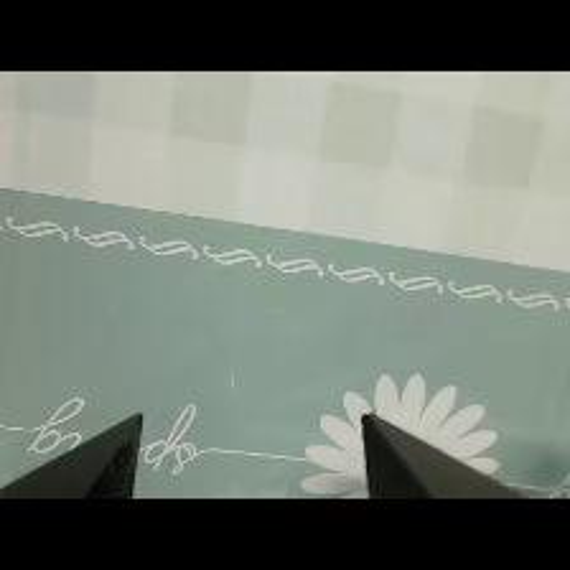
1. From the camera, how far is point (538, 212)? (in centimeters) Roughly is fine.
33 centimeters
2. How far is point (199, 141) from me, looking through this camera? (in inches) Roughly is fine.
12 inches
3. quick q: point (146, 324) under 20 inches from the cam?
yes
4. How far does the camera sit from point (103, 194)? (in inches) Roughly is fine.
12 inches
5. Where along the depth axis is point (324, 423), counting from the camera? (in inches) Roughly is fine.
14 inches
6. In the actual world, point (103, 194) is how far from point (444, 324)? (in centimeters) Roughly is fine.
21 centimeters
